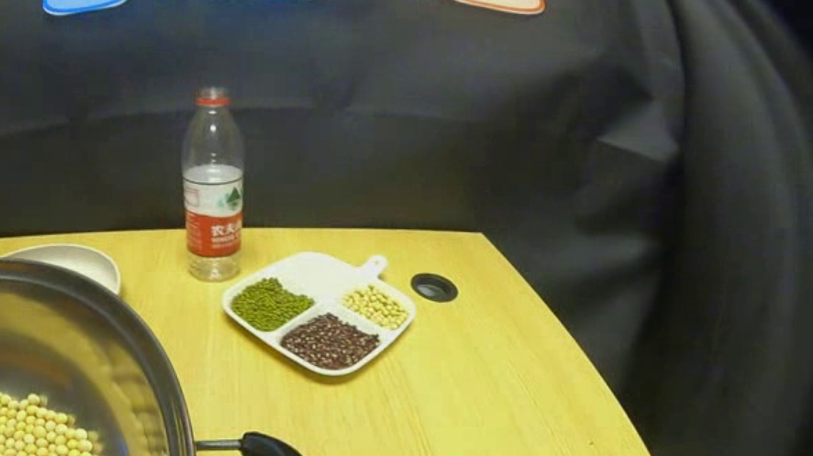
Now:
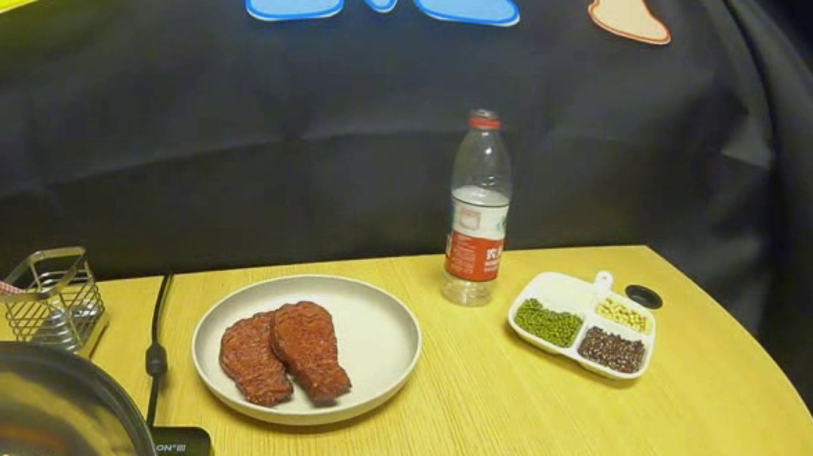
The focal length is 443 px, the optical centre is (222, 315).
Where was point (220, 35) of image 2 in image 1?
[22, 30]
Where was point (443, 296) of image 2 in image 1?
[189, 270]
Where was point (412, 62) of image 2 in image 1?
[200, 43]
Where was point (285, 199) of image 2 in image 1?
[67, 176]
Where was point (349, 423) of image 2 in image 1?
hidden
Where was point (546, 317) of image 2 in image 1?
[278, 298]
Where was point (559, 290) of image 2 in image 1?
[311, 272]
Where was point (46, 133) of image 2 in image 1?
out of view
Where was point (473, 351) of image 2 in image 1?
[177, 328]
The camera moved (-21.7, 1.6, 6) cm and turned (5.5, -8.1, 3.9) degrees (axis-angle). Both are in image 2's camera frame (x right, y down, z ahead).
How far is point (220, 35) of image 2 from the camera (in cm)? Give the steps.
Same point in image 1: (22, 30)
Lens distortion: too large to triangulate
Estimated depth ≈ 41.3 cm
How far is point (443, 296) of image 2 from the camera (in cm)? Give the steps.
Same point in image 1: (189, 270)
Lens distortion: too large to triangulate
Estimated depth ≈ 45.2 cm
